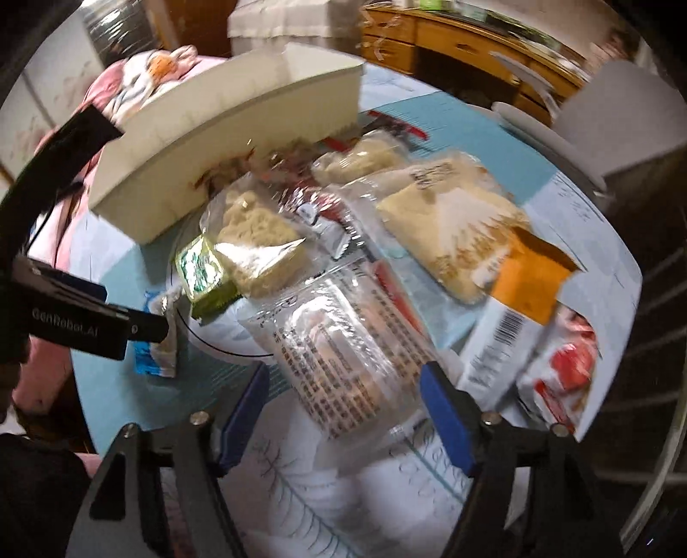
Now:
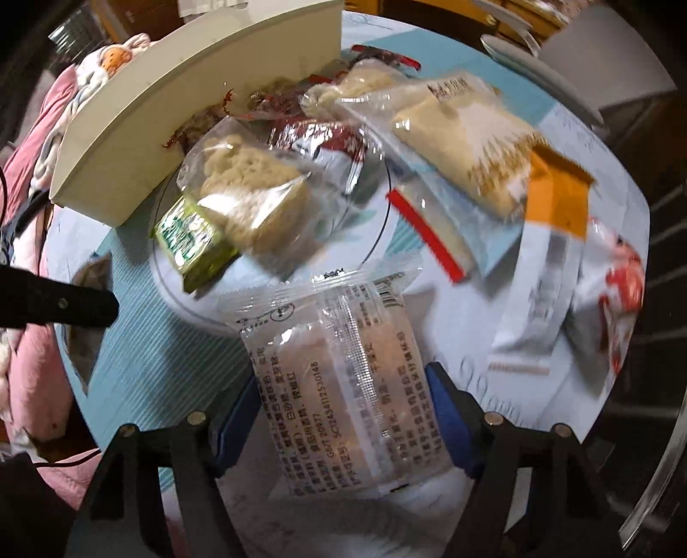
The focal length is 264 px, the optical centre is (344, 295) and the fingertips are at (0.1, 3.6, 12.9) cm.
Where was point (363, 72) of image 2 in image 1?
[369, 144]
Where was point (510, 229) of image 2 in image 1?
[471, 310]
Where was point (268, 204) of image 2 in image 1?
[268, 260]
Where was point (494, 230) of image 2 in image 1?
[459, 310]
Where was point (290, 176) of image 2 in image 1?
[290, 238]
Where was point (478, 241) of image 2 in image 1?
[439, 320]
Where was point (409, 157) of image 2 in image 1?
[384, 243]
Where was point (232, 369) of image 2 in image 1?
[229, 382]
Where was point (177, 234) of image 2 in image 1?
[193, 268]
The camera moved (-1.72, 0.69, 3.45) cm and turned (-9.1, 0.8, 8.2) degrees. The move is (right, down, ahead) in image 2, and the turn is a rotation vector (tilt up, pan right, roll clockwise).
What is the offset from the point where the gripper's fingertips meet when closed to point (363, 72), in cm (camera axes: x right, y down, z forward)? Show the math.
Match in image 1: (369, 144)
Lens distortion: too large to triangulate
Depth ≈ 15.2 cm
Right of the camera ≈ 1.4 cm
Down from the camera ≈ -17.6 cm
From the fingertips = (right, down, depth) - fingertips = (1.4, -17.6, 15.2) - (0.1, 3.6, 12.9) = (1.3, -21.2, 2.3) cm
Between the fingers? no
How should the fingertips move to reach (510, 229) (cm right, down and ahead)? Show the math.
Match in image 1: (471, 310)
Lens distortion: too large to triangulate
Depth ≈ 12.6 cm
Right of the camera ≈ 9.5 cm
Down from the camera ≈ -3.8 cm
From the fingertips = (right, down, depth) - fingertips = (9.5, -3.8, 12.6) - (0.1, 3.6, 12.9) = (9.4, -7.4, -0.3) cm
Between the fingers? no
